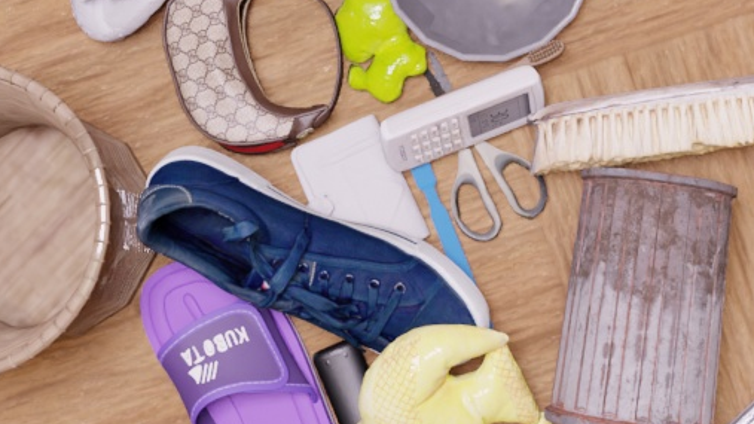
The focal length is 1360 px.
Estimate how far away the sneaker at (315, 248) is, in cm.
104.1
